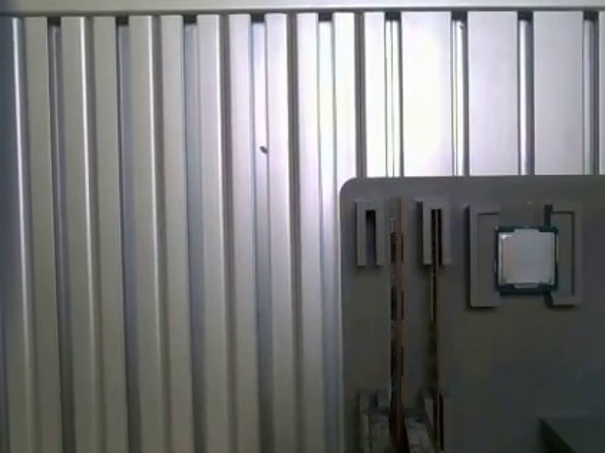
Operator: quick q: the grey holder at (511, 374) under 200 mm from the cam? Answer in JSON.
Robot: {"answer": false}
Operator: Let me check the distance from point (337, 136) to the grey holder at (511, 374). (in mm) Answer in JSON.
Robot: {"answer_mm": 172}
Operator: What's the straight distance from point (184, 392) over to point (476, 0)? (in mm) Answer in JSON.
Robot: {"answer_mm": 288}
Operator: How far away from the viewer does point (476, 0) sit? (in mm) Answer in JSON.
Robot: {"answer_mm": 328}
Operator: From the camera, how far is point (435, 369)? (in mm) Answer in JSON.
Robot: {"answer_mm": 317}
Operator: In the actual world, point (469, 232) is how far from point (435, 369)? (in mm) Answer in JSON.
Robot: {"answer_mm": 81}
